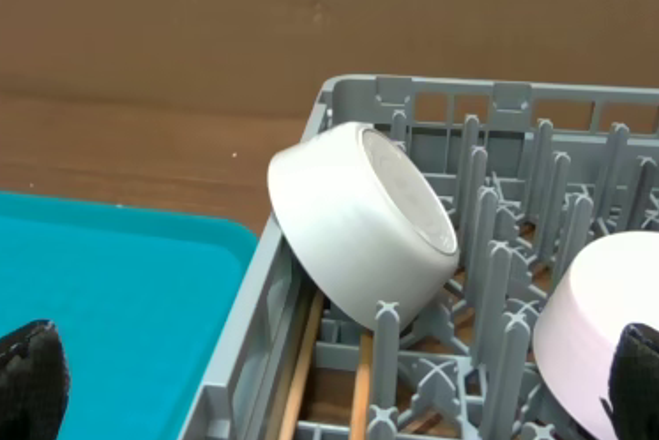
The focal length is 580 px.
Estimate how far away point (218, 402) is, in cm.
19.2
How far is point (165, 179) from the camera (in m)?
0.53
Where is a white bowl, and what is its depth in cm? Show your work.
Location: (363, 220)
Edge pixels: (309, 140), (421, 308)
Size in pixels = √((421 − 309)² + (308 − 140)²) = 202 px
Real size ≈ 10.2 cm
Distance = focal length × real size / size in pixels = 580 × 10.2 / 202 = 29.3 cm
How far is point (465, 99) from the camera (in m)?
0.47
